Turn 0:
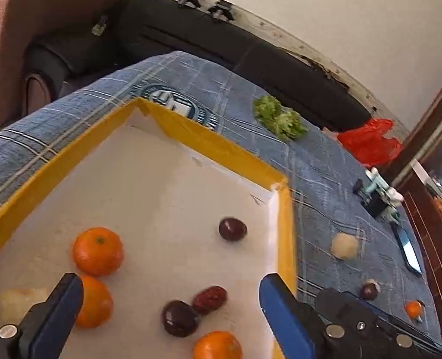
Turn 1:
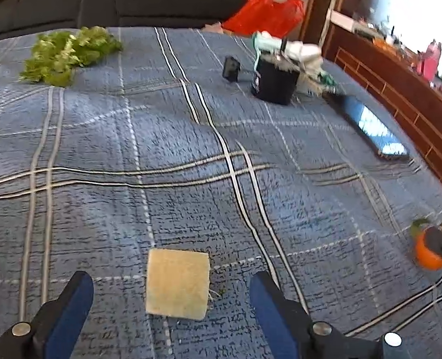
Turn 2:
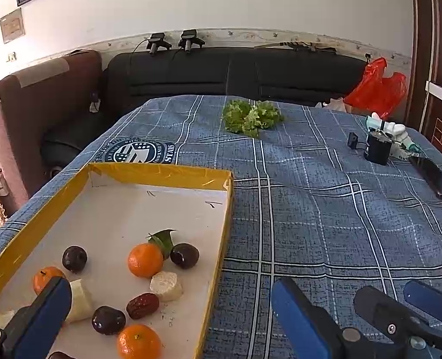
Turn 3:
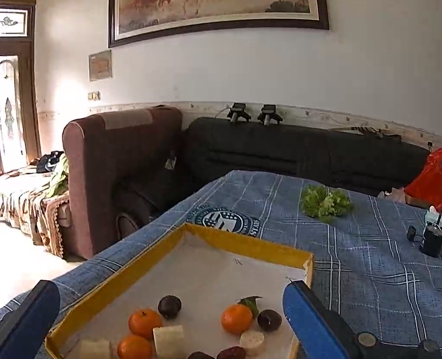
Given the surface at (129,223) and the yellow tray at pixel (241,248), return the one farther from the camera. The surface at (129,223)
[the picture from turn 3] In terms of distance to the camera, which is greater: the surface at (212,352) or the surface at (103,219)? The surface at (103,219)
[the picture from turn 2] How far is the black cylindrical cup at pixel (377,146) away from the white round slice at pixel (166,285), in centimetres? 47.3 cm
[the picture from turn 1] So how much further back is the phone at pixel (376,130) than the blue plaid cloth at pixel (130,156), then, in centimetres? 12.9 cm
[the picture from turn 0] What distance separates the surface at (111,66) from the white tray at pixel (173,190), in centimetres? 131.1 cm
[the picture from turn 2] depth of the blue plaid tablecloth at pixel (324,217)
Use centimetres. 34.2 cm
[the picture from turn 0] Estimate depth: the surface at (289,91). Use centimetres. 149.9 cm
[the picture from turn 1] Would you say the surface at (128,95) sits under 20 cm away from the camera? No
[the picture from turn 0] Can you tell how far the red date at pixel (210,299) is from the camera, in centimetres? 19.2 cm
